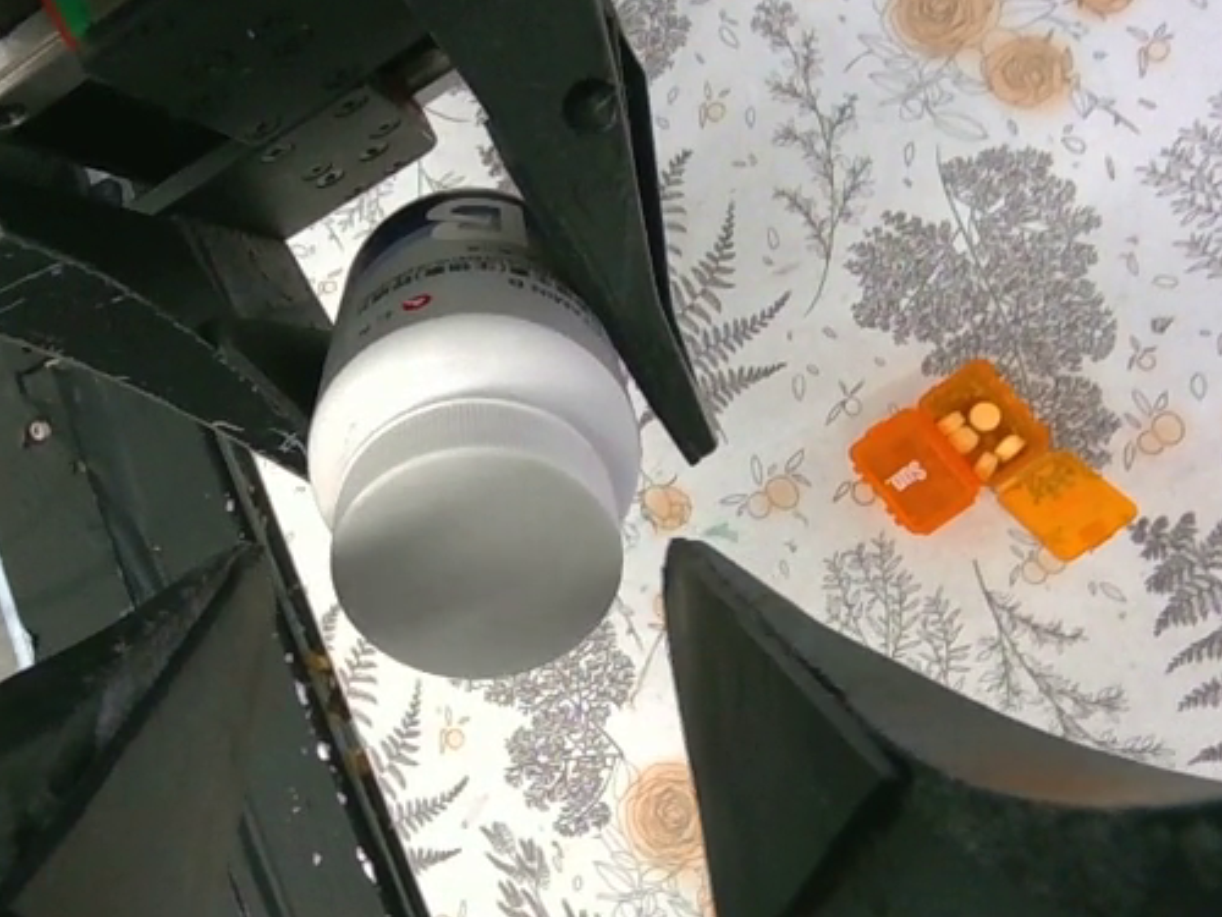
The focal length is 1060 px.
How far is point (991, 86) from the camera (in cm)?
39.9
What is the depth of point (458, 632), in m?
0.147
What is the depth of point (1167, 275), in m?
0.374
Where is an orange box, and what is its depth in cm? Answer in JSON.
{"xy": [1054, 492], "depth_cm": 34.3}
